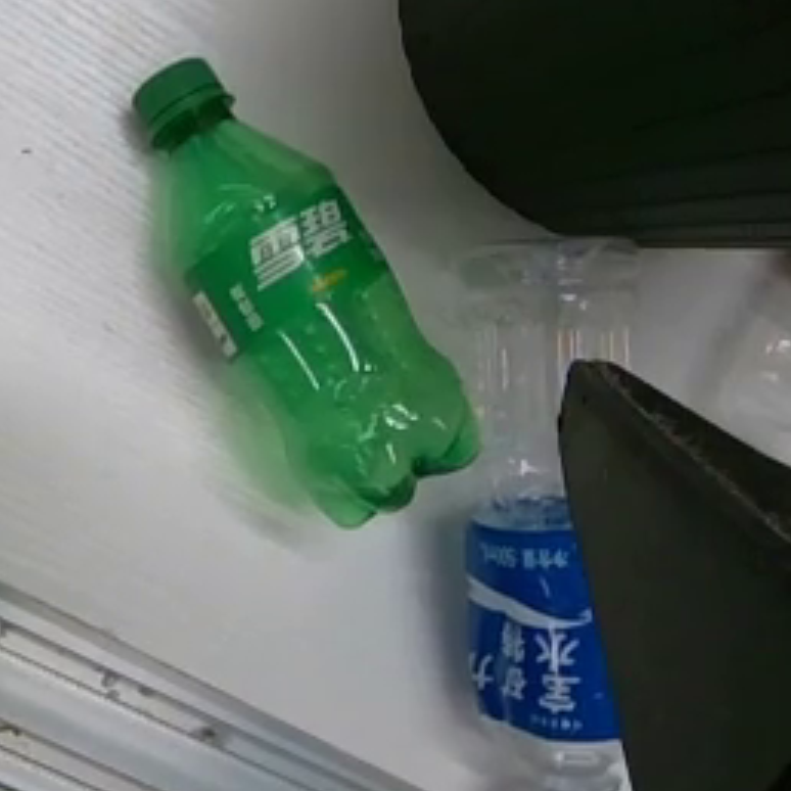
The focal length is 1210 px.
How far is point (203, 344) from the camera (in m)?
0.417
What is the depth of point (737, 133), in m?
0.288
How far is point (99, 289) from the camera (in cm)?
40.9
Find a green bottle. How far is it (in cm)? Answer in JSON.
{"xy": [292, 283], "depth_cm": 36.8}
